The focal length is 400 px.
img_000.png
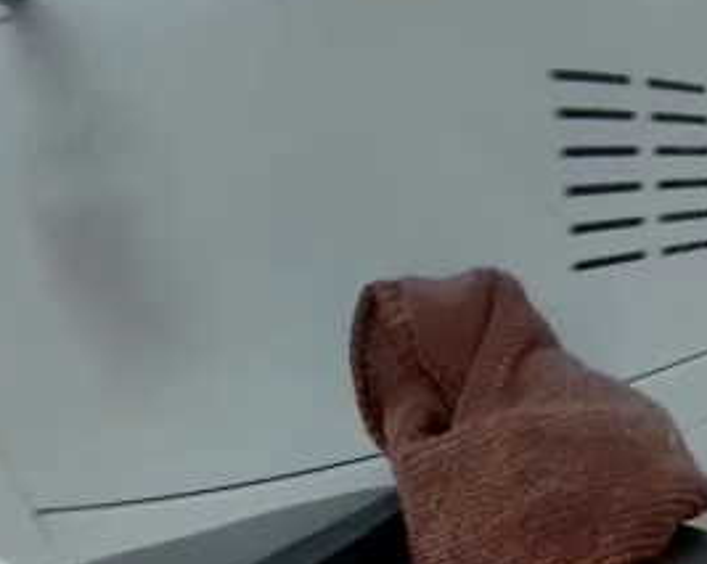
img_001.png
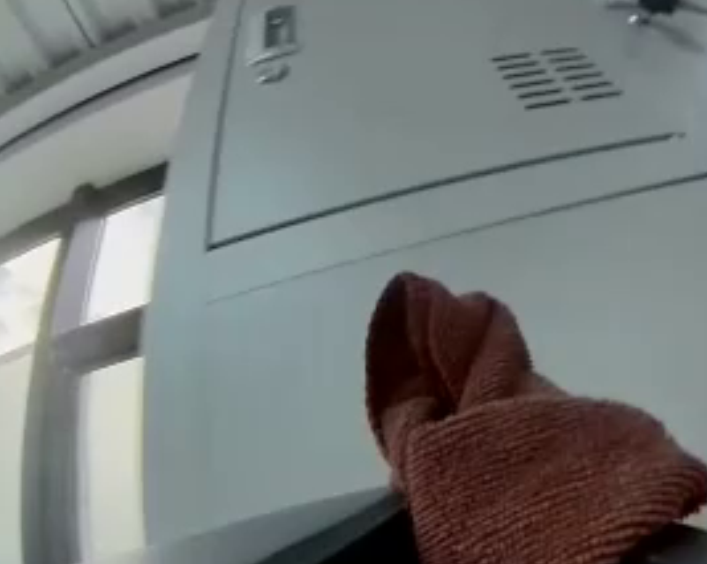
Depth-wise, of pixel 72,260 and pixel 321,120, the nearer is pixel 321,120.
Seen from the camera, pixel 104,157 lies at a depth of 136.0cm.
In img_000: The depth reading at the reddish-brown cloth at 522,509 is 5.8cm.
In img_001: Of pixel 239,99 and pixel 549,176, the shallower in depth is pixel 549,176.
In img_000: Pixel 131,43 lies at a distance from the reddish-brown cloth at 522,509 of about 13.1cm.
